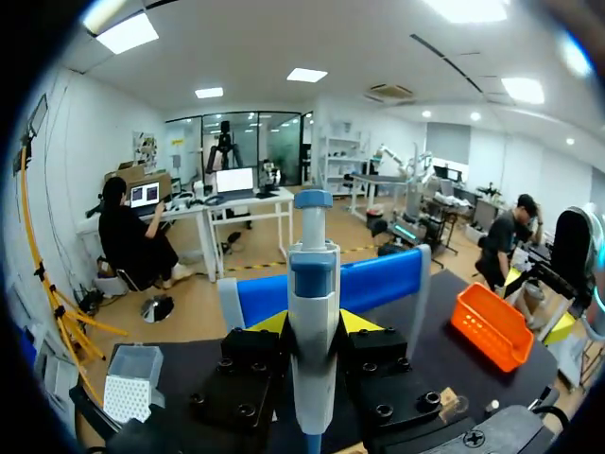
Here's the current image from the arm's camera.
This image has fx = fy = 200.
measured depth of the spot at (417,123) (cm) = 485.9
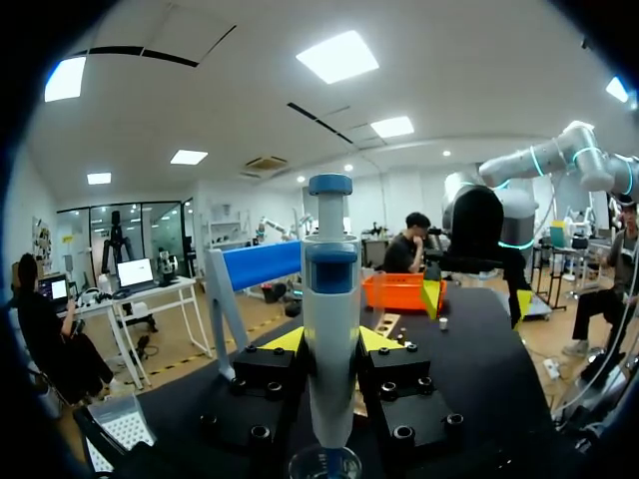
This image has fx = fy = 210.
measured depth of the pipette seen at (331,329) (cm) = 8.6
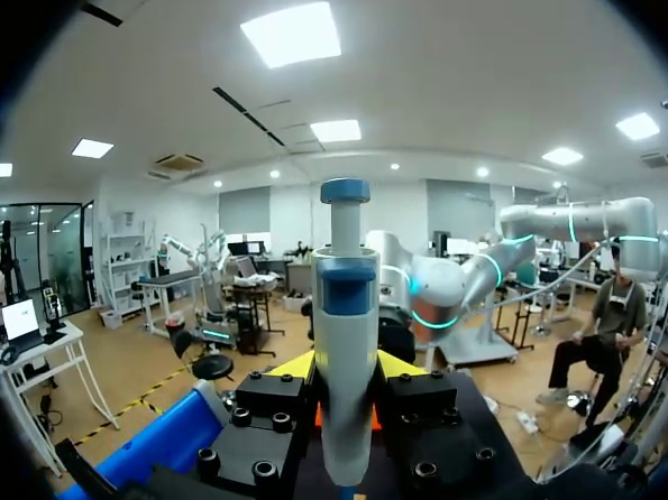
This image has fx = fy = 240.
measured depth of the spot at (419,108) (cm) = 218.1
